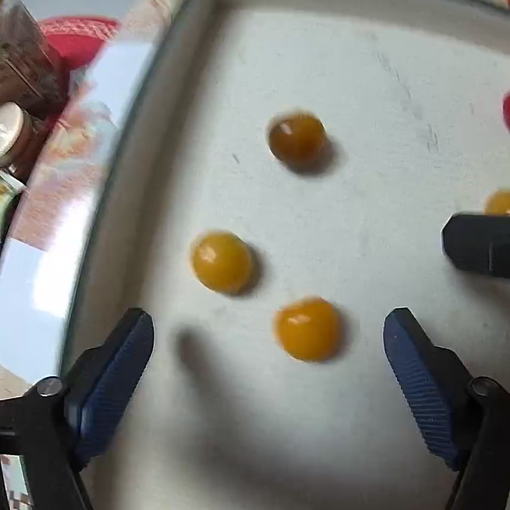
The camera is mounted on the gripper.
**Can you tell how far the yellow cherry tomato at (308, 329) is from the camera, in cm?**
Approximately 11.5 cm.

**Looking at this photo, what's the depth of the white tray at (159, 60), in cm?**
The depth is 14.1 cm.

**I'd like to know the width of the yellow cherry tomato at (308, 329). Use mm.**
23 mm, roughly.

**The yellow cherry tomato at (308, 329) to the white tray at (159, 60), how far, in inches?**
Straight line: 4.8 in.

